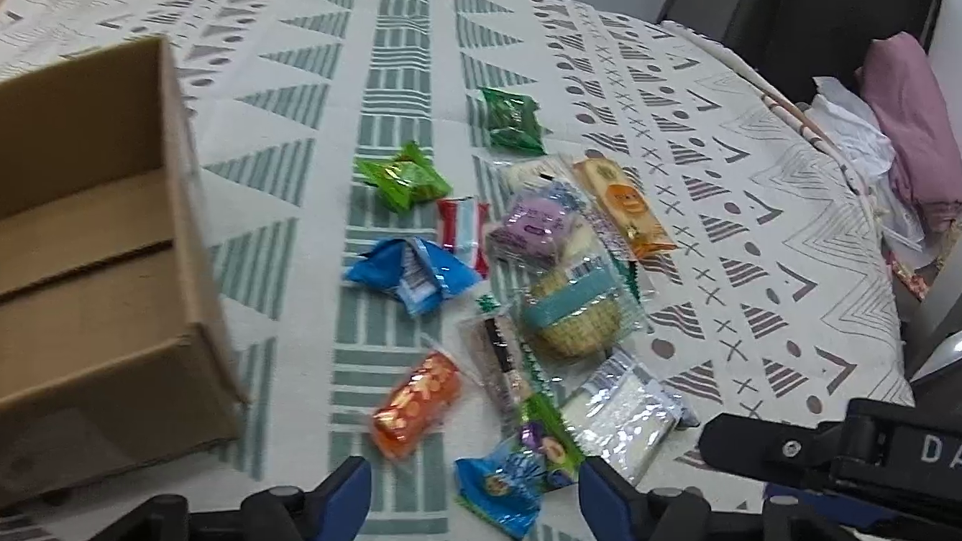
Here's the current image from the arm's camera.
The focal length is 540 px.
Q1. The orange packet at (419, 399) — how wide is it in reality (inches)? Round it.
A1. Approximately 1 inch.

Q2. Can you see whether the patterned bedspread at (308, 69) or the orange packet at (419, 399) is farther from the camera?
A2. The patterned bedspread, it's more distant.

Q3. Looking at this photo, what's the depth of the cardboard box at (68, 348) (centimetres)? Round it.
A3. Its depth is about 20 centimetres.

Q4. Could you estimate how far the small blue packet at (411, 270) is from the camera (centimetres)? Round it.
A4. Approximately 25 centimetres.

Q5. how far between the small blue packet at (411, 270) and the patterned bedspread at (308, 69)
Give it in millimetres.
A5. Roughly 249 millimetres.

